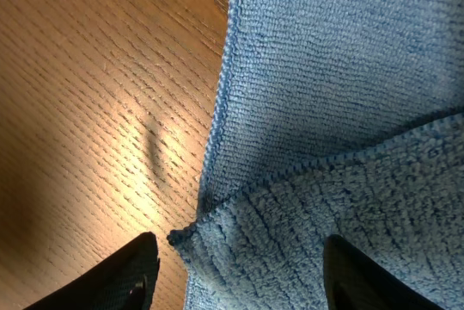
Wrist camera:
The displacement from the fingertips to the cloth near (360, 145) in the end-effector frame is 4.1 centimetres to the right, 3.5 centimetres up and 1.4 centimetres forward.
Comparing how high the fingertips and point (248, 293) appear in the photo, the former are higher.
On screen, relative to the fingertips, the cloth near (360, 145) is higher.
